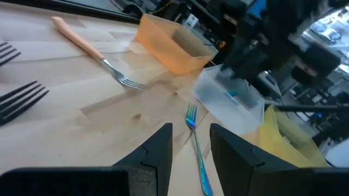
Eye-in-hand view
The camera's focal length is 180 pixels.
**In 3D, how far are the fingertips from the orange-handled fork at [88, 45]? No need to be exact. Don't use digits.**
two hundred eighty-two millimetres

